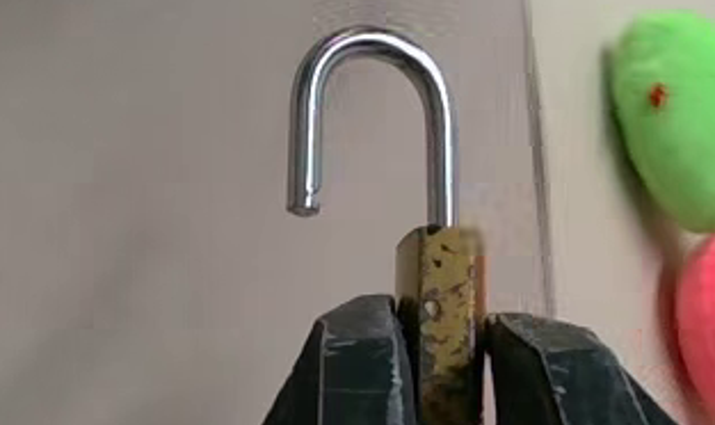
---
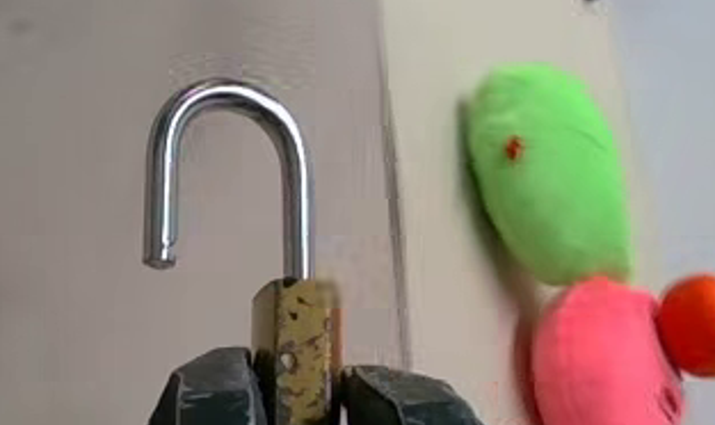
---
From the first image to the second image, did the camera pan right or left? Right.
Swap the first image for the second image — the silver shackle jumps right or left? Left.
